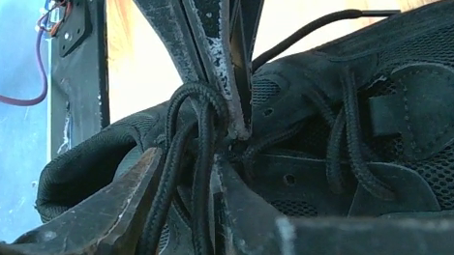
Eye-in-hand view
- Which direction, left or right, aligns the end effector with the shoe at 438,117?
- right
